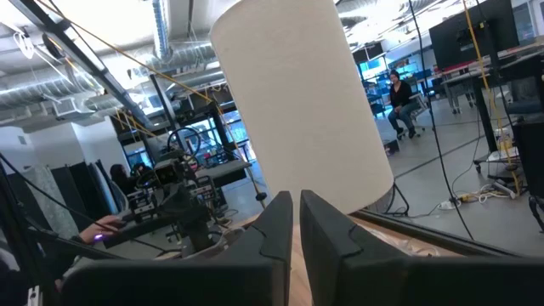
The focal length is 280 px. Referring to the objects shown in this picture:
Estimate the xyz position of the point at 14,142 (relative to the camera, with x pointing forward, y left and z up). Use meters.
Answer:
(4.226, 3.967, 0.194)

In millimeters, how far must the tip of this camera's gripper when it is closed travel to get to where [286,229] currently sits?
37

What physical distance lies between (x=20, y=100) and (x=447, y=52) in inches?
211.67

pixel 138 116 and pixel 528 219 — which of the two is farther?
pixel 138 116

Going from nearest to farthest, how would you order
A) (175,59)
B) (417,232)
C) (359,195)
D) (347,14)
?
(359,195) < (417,232) < (175,59) < (347,14)

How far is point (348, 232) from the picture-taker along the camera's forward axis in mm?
70

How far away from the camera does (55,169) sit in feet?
14.77

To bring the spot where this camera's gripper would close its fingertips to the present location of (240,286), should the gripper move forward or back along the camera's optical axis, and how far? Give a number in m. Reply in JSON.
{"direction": "back", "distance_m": 0.074}

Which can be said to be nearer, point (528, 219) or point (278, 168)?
point (278, 168)

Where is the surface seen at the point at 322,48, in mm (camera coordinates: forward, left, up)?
(288, -56, 112)

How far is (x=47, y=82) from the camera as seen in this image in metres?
3.82

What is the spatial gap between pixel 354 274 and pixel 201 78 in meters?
5.08

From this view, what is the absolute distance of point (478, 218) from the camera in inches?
78.36

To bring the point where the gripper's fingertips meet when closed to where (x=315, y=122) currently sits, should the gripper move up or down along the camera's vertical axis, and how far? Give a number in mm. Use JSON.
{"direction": "up", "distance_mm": 53}

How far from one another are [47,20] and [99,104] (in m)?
2.28

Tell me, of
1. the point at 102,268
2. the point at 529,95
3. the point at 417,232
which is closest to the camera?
the point at 102,268

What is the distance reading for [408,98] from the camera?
4216 millimetres

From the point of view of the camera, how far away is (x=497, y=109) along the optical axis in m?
2.71

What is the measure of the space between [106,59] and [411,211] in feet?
14.24

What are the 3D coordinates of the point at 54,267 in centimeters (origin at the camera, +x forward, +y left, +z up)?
(63.3, 49.9, -26.2)

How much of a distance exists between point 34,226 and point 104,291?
2.576 feet

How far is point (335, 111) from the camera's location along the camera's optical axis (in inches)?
11.50

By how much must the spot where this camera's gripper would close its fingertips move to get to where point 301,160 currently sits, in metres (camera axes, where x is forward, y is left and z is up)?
(0.189, -0.024, 0.013)

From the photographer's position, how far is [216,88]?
477.4cm

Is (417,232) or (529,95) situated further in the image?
(529,95)

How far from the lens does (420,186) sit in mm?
2834

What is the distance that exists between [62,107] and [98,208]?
5.767 feet
